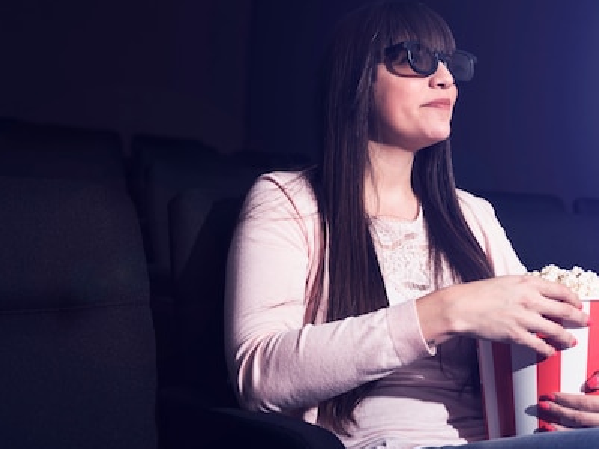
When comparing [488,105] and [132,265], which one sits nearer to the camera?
[132,265]

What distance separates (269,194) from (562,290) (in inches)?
21.4

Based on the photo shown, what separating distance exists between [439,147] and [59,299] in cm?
78

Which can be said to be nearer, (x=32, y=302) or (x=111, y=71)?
(x=32, y=302)

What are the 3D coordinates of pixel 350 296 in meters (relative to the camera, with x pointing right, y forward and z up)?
(0.08, 1.35, -0.11)

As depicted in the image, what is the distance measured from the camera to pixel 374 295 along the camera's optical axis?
1.36m

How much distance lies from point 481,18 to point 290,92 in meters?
1.72

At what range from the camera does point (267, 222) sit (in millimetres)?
1364

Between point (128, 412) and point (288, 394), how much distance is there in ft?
0.80

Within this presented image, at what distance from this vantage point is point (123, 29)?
6110 mm

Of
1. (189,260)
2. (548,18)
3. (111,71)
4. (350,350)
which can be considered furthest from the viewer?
(111,71)

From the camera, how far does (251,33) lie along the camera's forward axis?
6635 millimetres

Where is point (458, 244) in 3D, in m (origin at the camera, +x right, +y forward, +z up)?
(0.28, 1.51, -0.03)

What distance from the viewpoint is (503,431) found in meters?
1.19

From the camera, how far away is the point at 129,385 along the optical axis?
1.27 meters

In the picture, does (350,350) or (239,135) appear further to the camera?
(239,135)

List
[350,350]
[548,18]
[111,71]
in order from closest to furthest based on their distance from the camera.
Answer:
1. [350,350]
2. [548,18]
3. [111,71]

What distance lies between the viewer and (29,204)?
1.28 m

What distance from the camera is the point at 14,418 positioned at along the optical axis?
1192 millimetres

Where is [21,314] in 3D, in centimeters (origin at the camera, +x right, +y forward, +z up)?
(-39, 125, -13)

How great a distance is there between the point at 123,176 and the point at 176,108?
2909 millimetres

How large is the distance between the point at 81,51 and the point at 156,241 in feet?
12.9

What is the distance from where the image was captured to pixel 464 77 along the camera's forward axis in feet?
5.14
